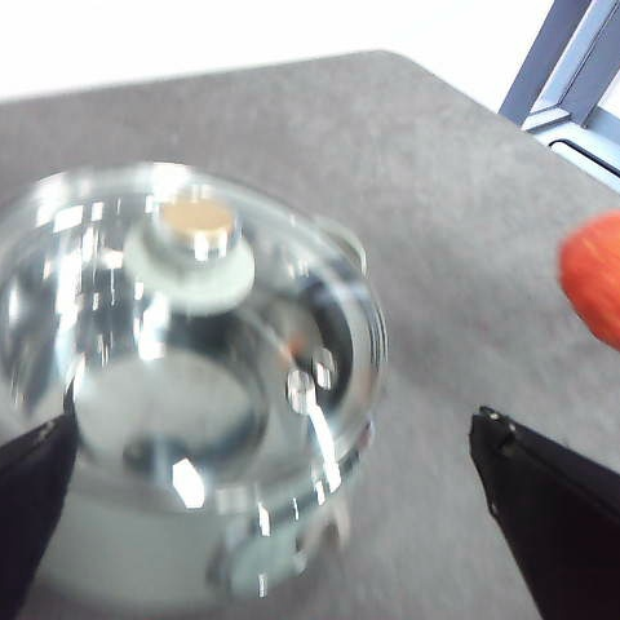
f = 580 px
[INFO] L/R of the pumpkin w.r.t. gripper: right
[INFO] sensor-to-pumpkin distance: 340 mm
